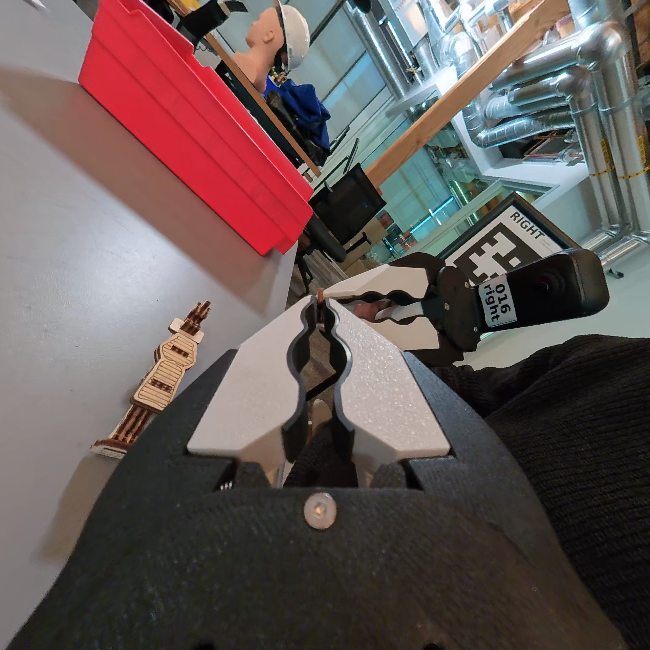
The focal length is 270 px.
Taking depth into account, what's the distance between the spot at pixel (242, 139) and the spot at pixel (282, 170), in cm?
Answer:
20.6
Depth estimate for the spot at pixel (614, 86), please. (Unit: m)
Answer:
1.718
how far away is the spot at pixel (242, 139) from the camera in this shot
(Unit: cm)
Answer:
31.8
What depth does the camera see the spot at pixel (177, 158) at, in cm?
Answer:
33.4
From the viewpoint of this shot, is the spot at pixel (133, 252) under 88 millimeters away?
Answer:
No.
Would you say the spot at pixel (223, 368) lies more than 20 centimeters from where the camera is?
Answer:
No.
